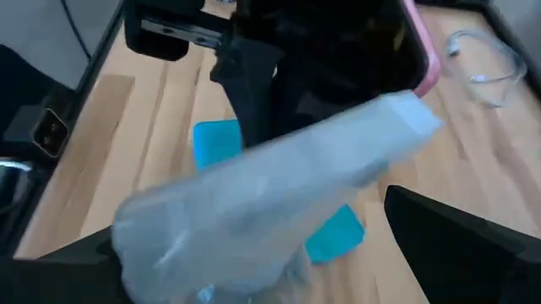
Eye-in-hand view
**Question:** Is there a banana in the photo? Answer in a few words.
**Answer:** No, there isn't one.

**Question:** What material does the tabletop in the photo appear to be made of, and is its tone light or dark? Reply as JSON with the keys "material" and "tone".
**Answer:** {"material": "wood", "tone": "light"}

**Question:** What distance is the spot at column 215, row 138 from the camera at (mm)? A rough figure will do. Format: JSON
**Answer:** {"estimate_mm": 336}

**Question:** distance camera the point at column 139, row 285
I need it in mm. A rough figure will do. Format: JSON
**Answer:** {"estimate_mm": 65}

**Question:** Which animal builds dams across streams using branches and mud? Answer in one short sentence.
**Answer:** Beavers build dams out of branches and mud.

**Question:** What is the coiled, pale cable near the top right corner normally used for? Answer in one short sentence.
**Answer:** A cable like that is normally used to carry power or data between devices.

